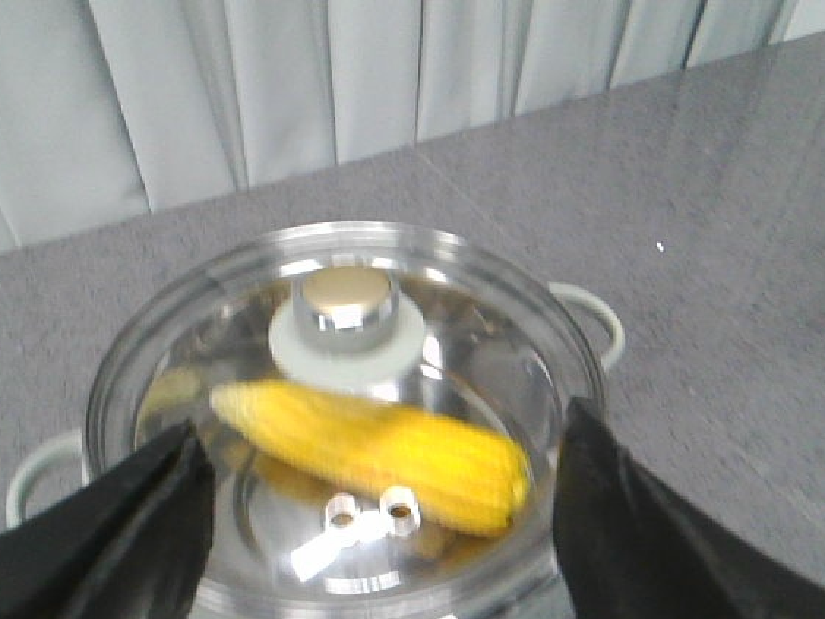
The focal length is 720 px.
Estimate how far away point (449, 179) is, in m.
0.718
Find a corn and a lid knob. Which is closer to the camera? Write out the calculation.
Corn: at (364, 445), depth ≈ 36.5 cm
Lid knob: at (343, 303), depth ≈ 29.5 cm
Comparison: 29.5 < 36.5
Closer: lid knob
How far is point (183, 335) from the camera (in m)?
0.374
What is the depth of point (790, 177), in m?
0.718
